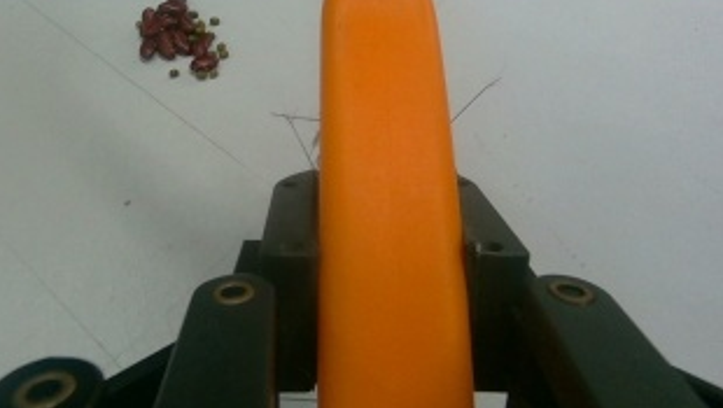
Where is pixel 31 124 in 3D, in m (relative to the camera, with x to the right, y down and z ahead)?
(-0.158, -0.038, 0.229)

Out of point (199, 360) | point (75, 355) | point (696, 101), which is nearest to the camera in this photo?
point (199, 360)

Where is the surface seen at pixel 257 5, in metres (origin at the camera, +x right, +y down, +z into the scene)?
(-0.061, -0.116, 0.289)

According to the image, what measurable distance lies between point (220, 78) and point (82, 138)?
73mm

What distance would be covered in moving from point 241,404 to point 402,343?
0.028 metres

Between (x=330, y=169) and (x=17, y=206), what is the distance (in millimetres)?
186

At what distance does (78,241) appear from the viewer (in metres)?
0.201

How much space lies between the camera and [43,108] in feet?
0.770

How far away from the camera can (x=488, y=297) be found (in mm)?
79

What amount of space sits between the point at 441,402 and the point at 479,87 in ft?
0.731

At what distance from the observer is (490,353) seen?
0.080 meters

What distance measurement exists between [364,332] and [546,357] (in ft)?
0.080

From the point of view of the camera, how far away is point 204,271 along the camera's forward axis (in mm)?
200

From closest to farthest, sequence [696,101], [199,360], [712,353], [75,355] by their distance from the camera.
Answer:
[199,360]
[75,355]
[712,353]
[696,101]

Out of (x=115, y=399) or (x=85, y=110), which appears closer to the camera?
(x=115, y=399)

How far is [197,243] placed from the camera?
206 mm

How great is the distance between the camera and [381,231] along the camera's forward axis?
0.265 ft

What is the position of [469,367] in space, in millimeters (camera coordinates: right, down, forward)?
(15, 23, 75)

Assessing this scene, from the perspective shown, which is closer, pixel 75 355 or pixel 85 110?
pixel 75 355

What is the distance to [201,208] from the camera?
8.45 inches

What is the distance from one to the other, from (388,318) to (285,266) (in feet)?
0.056

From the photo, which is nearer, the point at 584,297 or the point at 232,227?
the point at 584,297

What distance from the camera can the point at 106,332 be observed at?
183 millimetres
